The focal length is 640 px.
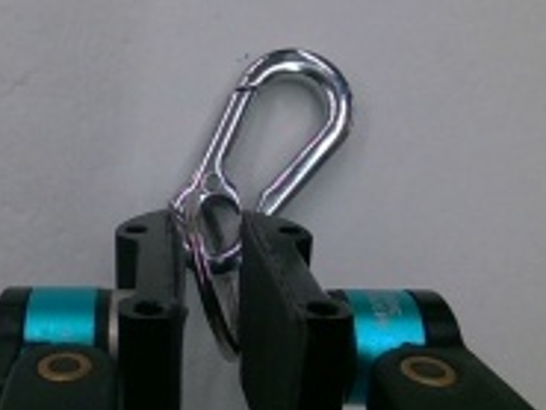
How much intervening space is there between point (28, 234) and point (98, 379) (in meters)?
0.06

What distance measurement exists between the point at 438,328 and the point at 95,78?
3.15 inches

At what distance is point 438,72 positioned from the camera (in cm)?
14.2

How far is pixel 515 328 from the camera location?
0.14m

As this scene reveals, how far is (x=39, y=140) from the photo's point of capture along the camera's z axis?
0.12 metres

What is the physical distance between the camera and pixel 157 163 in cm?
12.6

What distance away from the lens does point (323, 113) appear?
0.14m

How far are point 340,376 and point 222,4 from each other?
0.277 ft

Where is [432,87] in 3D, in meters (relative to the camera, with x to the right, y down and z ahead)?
(0.031, -0.024, 0.141)

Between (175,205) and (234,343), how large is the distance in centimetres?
3.0

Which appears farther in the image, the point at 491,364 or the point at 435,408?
the point at 491,364

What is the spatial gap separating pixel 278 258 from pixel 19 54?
0.232ft

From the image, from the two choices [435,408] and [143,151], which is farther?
[143,151]

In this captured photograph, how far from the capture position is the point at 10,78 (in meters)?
0.12

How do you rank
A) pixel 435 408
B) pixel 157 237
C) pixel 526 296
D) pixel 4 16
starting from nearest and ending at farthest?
pixel 435 408 < pixel 157 237 < pixel 4 16 < pixel 526 296

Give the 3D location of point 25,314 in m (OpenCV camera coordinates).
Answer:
(-0.031, 0.014, 0.076)

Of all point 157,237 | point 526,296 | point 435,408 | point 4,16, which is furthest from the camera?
point 526,296

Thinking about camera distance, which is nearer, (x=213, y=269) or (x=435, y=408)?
(x=435, y=408)

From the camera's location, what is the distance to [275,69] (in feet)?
0.43

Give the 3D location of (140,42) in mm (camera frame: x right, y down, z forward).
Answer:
(-27, -33, 127)

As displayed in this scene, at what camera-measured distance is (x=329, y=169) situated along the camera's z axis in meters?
0.13

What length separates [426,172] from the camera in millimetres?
139

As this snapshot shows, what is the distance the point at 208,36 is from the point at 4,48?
4.1 cm
